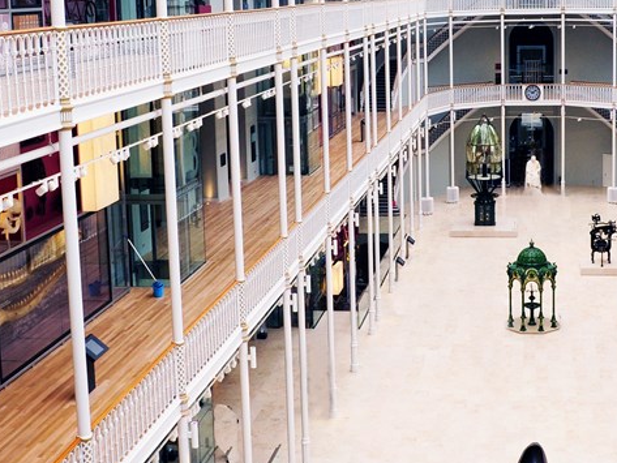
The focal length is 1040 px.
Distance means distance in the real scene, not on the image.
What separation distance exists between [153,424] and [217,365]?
8.05 feet

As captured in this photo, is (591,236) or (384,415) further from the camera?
(591,236)

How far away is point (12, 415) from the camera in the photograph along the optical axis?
1429 centimetres

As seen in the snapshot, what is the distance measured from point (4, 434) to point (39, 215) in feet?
15.1

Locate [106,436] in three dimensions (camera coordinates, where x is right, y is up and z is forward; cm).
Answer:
(-218, -222, 1189)

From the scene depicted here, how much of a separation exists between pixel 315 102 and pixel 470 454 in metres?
15.6

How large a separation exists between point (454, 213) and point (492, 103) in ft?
16.9

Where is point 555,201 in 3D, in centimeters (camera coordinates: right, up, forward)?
(1065, 128, 4414)

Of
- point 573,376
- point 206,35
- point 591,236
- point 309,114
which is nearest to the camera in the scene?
point 206,35

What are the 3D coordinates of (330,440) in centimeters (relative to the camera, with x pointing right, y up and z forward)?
(49, -420, 2156)

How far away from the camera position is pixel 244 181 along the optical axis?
2770cm

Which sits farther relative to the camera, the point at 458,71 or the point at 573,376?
the point at 458,71

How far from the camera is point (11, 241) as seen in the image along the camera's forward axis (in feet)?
53.4

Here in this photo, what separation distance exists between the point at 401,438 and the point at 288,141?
39.2ft

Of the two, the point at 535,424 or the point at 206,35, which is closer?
the point at 206,35

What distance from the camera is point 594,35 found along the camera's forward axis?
47632 mm

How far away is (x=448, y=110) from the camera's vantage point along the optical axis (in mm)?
44276

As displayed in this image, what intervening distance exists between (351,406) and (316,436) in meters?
1.61

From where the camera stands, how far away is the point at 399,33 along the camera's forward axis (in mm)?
36400

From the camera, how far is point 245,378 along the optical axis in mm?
16979

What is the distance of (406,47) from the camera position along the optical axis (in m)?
41.6

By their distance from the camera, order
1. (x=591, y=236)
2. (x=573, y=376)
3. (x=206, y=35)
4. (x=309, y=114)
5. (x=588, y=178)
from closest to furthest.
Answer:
(x=206, y=35), (x=573, y=376), (x=309, y=114), (x=591, y=236), (x=588, y=178)

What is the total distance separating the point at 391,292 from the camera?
3146cm
